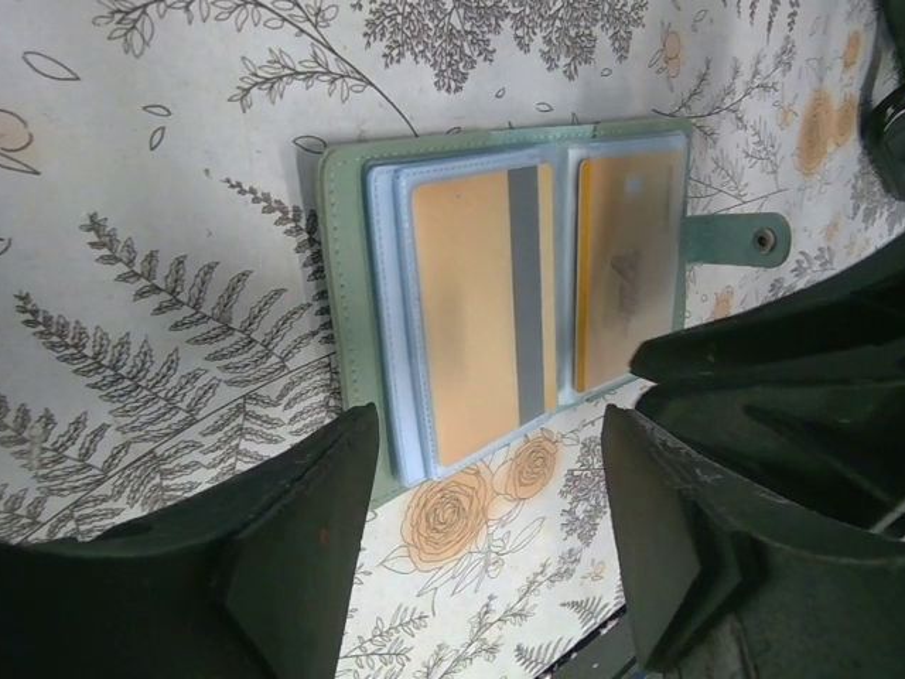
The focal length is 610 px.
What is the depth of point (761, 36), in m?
0.273
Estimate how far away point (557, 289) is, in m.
0.205
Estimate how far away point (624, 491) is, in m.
0.121
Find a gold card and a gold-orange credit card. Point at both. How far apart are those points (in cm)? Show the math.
Gold card: pixel (484, 212), depth ≈ 17.3 cm
Gold-orange credit card: pixel (629, 184), depth ≈ 21.5 cm
Difference in the image plane ≈ 5.4 cm
Depth difference = 21.5 - 17.3 = 4.2 cm
Total distance = √(difference in the image plane² + depth difference²) = √(5.4² + 4.2²) = 6.8 cm
